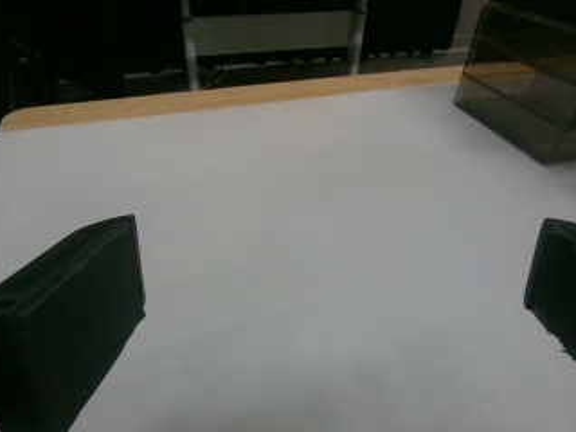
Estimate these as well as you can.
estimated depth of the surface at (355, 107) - 41.2 centimetres.
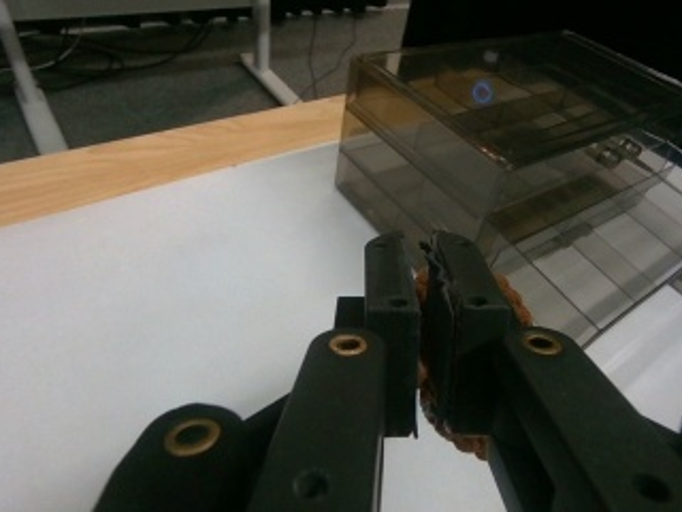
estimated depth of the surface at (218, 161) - 39.7 centimetres.
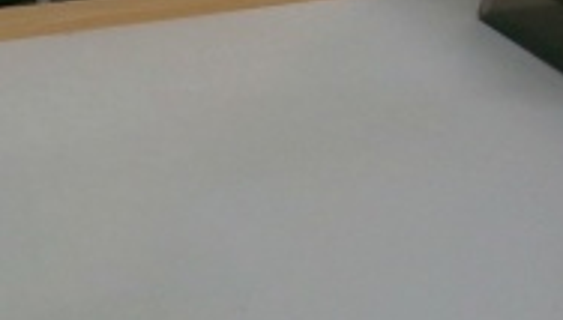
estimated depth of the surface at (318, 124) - 32.8 centimetres.
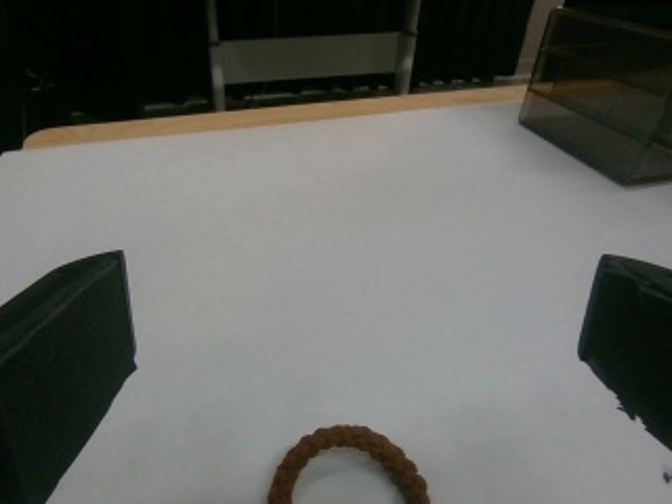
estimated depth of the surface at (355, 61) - 183.8 centimetres.
